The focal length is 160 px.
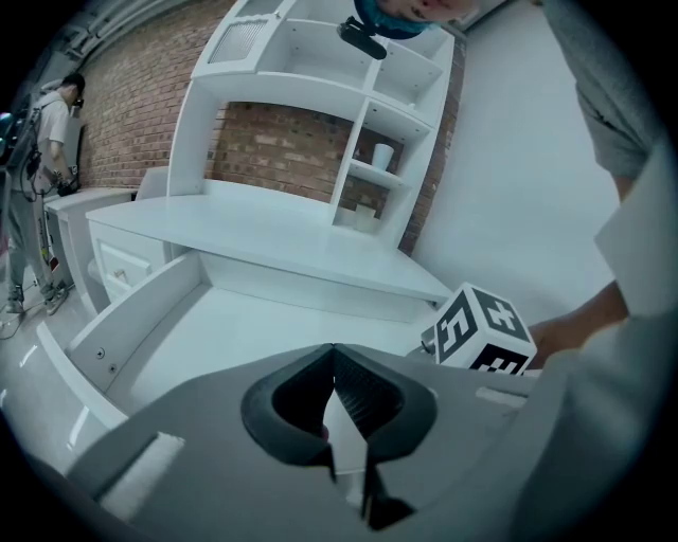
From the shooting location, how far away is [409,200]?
22.54 inches

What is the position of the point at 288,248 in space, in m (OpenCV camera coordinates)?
(-0.092, -0.042, 0.294)

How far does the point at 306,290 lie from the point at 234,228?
0.707 feet

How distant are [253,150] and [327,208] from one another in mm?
519

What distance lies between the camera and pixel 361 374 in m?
0.08

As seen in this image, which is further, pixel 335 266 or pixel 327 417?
pixel 335 266

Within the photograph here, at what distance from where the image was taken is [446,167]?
0.78 meters

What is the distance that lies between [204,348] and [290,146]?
3.004 ft

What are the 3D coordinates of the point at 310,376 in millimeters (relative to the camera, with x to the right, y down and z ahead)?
(-14, 59, 79)

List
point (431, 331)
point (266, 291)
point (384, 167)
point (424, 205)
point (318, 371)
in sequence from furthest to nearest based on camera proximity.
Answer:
point (424, 205) → point (384, 167) → point (266, 291) → point (431, 331) → point (318, 371)

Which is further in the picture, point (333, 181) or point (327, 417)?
point (333, 181)

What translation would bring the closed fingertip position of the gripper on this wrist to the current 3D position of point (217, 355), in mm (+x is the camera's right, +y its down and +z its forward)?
(-188, 76, 81)

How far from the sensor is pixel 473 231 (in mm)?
607

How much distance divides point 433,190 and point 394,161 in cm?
32.6

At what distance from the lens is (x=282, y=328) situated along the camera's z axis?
28.2 cm

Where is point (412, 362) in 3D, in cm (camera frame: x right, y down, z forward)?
(4.2, 5.1, 7.6)

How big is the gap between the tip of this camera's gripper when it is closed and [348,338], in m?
0.22

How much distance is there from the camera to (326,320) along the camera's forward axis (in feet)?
1.11

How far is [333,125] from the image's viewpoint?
660mm

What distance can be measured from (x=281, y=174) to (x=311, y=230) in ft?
1.73

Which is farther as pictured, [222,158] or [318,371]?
[222,158]

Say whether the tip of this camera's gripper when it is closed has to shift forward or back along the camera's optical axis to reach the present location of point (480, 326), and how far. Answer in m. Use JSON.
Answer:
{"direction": "back", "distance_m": 0.020}

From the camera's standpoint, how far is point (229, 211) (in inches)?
17.41

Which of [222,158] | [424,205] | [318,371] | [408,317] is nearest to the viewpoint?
[318,371]

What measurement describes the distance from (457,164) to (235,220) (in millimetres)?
1131

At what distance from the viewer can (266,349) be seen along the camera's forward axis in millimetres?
233

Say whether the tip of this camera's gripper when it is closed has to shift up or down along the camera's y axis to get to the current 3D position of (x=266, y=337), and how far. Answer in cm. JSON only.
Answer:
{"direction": "down", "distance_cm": 6.4}
